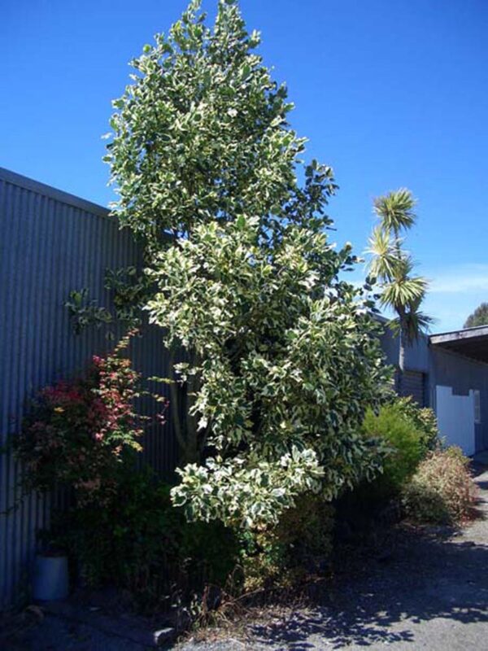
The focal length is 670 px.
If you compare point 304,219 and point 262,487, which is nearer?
point 262,487

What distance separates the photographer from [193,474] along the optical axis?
17.6ft

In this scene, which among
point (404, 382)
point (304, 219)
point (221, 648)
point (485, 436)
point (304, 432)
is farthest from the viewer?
point (485, 436)

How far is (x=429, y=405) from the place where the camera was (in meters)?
17.1

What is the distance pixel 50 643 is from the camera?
5004mm

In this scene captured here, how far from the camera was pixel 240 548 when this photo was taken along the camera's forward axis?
6.18 m

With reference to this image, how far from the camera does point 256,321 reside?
6051 millimetres

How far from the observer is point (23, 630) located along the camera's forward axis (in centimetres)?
520

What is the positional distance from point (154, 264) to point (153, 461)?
2.31 meters

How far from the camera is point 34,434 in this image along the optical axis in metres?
5.47

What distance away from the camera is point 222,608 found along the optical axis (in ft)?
17.8

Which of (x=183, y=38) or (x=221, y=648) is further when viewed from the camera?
(x=183, y=38)

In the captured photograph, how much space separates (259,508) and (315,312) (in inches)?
65.7

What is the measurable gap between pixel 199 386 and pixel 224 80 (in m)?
3.23

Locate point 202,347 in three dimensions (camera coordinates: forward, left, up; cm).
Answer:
(589, 36, -19)

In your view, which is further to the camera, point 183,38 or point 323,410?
point 183,38

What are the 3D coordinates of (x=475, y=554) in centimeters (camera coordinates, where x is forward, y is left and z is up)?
(798, -275, -273)

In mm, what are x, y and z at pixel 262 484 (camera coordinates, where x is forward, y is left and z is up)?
(5258, -144, -1248)

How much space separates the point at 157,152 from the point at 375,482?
4941mm

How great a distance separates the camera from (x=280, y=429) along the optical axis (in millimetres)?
5820

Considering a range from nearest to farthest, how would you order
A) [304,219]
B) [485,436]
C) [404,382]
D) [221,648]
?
[221,648] < [304,219] < [404,382] < [485,436]

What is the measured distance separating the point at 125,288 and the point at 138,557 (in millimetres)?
2694

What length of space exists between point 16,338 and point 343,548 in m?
4.58
